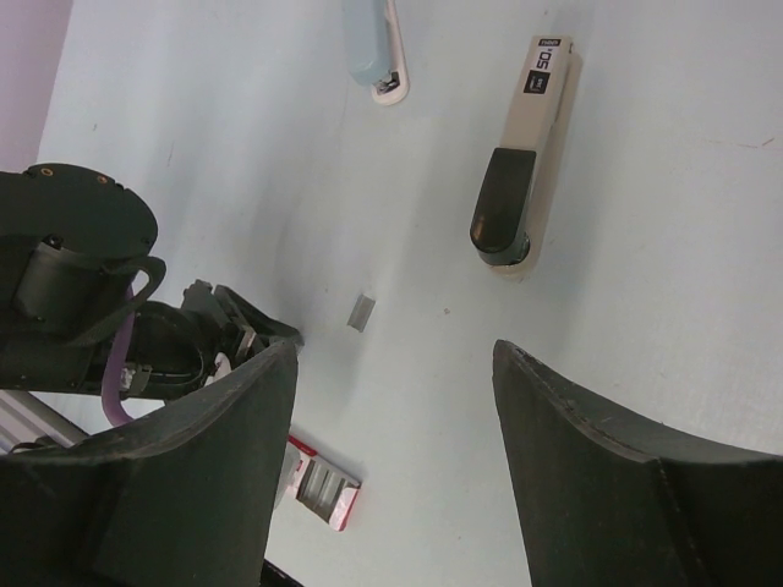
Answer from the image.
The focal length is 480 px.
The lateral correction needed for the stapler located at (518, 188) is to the right.
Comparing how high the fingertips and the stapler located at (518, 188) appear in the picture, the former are lower.
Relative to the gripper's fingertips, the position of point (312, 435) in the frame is lower.
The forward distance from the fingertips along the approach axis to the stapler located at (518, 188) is 138 mm.
